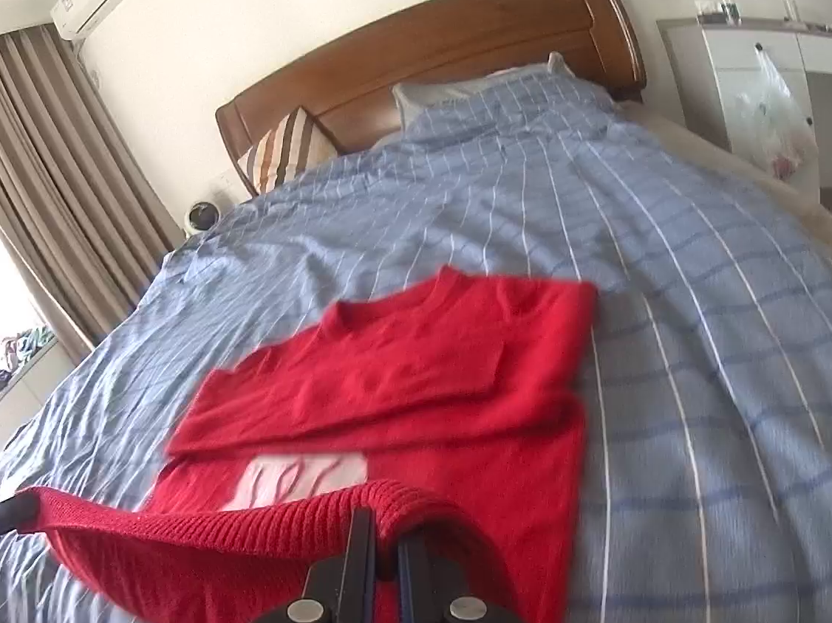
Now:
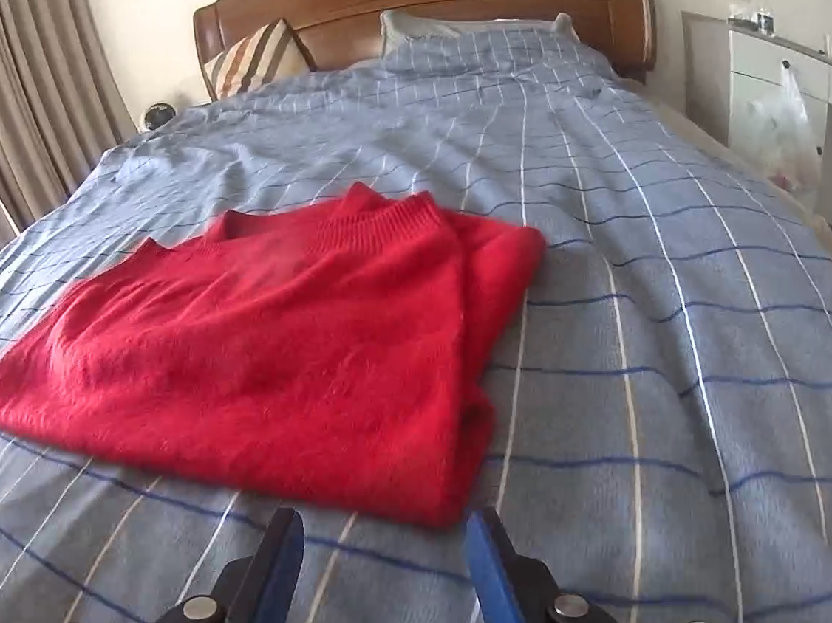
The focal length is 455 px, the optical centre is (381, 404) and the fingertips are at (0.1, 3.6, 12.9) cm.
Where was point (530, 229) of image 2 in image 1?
[585, 282]
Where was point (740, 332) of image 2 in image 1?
[743, 324]
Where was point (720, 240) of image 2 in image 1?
[721, 258]
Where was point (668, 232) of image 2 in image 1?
[683, 260]
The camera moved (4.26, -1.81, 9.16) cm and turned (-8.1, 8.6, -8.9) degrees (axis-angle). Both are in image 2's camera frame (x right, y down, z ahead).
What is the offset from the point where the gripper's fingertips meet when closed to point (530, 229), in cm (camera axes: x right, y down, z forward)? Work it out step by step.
In image 1: (585, 282)
Lens distortion: too large to triangulate
Depth ≈ 23.7 cm
Right of the camera ≈ 8.6 cm
Down from the camera ≈ -10.0 cm
Offset = (right, down, depth) − fingertips = (8.6, -10.0, 23.7) − (0.1, 3.6, 12.9) = (8.5, -13.6, 10.8) cm
Between the fingers? no
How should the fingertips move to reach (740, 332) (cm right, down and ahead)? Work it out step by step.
In image 1: (743, 324)
Lens distortion: too large to triangulate
Depth ≈ 16.5 cm
Right of the camera ≈ 17.2 cm
Down from the camera ≈ -3.4 cm
Offset = (right, down, depth) − fingertips = (17.2, -3.4, 16.5) − (0.1, 3.6, 12.9) = (17.1, -7.0, 3.6) cm
Between the fingers? no
